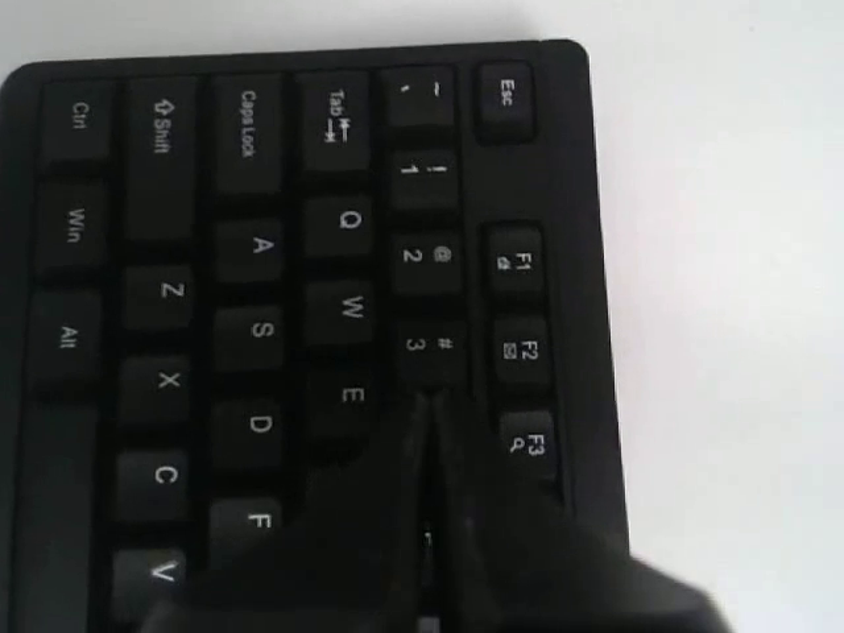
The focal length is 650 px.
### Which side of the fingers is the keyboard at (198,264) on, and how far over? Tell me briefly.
Roughly 0.049 m left.

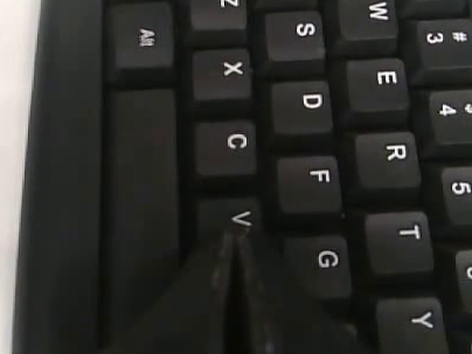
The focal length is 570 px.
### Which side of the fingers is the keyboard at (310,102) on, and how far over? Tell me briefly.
Roughly 0.019 m right.

